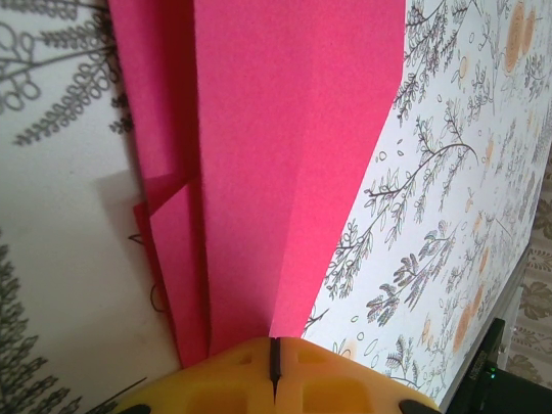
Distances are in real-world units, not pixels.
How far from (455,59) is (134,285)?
0.507 feet

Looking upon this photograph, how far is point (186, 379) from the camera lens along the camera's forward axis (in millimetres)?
71

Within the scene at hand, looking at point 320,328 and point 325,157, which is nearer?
point 325,157

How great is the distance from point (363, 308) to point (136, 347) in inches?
3.66

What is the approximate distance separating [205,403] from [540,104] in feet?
1.386

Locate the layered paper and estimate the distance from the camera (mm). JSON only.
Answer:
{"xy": [282, 149], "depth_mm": 79}

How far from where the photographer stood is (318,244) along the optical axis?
10.2 cm

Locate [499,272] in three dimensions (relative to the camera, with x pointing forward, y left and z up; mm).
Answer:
(402, -224, -66)

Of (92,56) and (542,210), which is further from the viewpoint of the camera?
(542,210)

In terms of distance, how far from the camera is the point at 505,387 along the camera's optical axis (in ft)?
1.208

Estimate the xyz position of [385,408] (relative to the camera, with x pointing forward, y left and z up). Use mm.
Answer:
(62, -17, -31)

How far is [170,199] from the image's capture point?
0.063 m

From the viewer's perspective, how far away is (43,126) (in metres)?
0.048

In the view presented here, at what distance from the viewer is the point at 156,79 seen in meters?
0.058

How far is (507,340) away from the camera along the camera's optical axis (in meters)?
0.590

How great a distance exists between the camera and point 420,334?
0.693ft

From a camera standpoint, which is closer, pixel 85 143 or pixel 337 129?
pixel 85 143

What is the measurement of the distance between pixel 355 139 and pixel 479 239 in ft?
0.731
